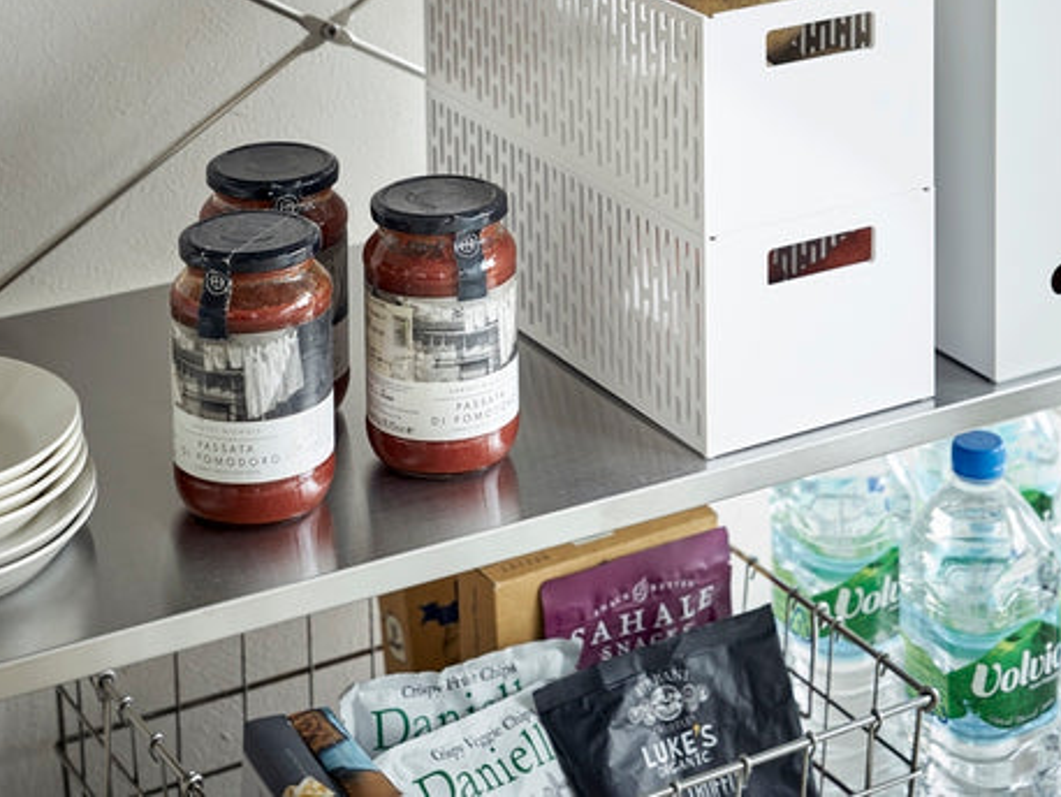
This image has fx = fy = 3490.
The surface at (962, 619) and the white perforated vegetable basket at (693, 165): which is further from the camera?
Answer:
Seen from the camera, of the surface at (962, 619) and the white perforated vegetable basket at (693, 165) the further one is the surface at (962, 619).
Please determine how far apart the surface at (205, 448) and the white perforated vegetable basket at (693, 165) are.
Answer:
In the real scene, the surface at (205, 448) and the white perforated vegetable basket at (693, 165) are separated by 28 centimetres, point to point.
What is the distance between the camera and the jar with black lid at (251, 369)?
Answer:
From the viewpoint of this photo, the jar with black lid at (251, 369) is 167 centimetres away.
Using depth, how far is the surface at (842, 137) from the jar with black lid at (251, 369)?
Answer:
Taking depth into account, the surface at (842, 137) and the jar with black lid at (251, 369) are 32 centimetres apart.
What distance is the surface at (842, 137) from the camera at?
Answer:
The distance from the camera to the surface at (842, 137) is 176 centimetres.
Can you tell how far the surface at (788, 137) is from the camera?
Answer:
Relative to the camera, the surface at (788, 137) sits at a depth of 174 centimetres.
i need the depth for the surface at (205, 448)
Answer:
From the viewpoint of this photo, the surface at (205, 448) is 170 centimetres away.
